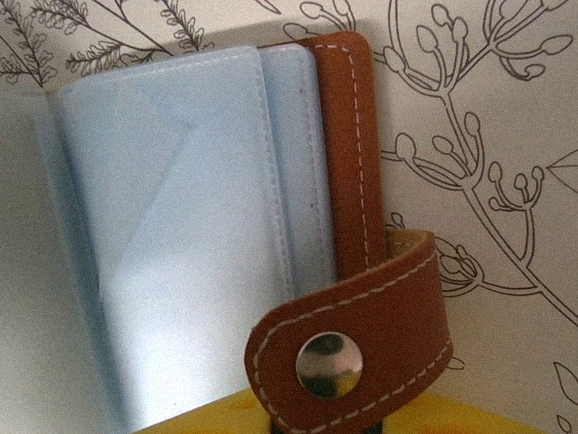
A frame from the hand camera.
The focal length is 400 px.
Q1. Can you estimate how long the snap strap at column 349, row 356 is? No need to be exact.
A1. approx. 37 mm

